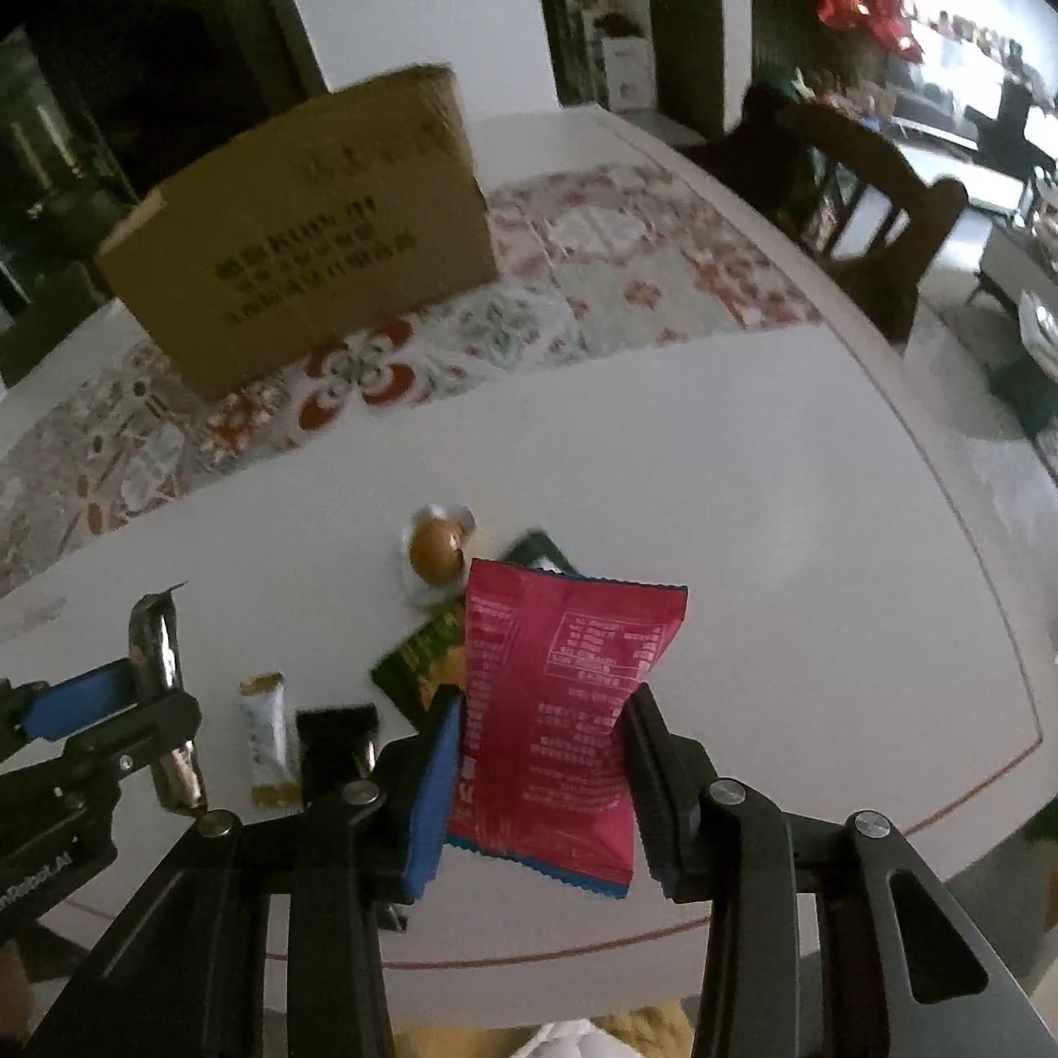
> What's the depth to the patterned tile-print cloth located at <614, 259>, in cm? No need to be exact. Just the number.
29
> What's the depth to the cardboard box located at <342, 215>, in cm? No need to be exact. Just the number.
21
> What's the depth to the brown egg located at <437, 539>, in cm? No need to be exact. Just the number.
20
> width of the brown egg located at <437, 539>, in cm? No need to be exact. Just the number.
2
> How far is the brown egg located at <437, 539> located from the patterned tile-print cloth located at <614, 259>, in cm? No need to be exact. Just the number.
23
